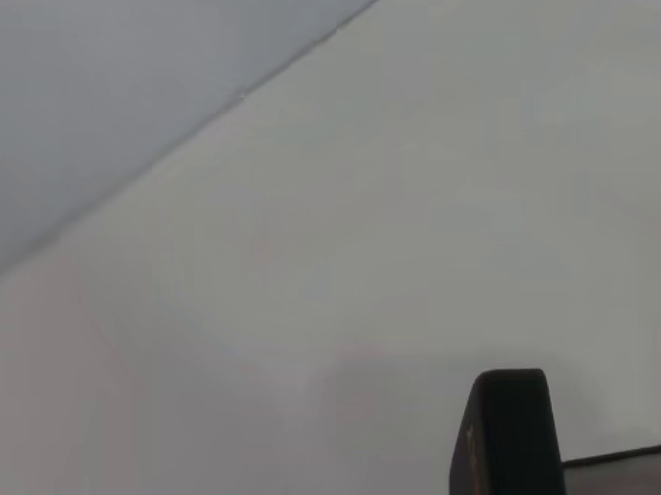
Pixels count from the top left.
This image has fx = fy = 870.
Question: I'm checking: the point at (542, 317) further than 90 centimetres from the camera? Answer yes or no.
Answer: no

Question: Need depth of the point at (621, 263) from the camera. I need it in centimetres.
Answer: about 37.3 centimetres

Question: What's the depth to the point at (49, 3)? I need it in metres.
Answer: about 0.332 metres

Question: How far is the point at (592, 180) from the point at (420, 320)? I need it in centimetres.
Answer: about 11.1 centimetres

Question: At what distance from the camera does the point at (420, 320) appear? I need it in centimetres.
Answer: about 36.3 centimetres

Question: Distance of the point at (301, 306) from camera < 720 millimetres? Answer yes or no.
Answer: yes

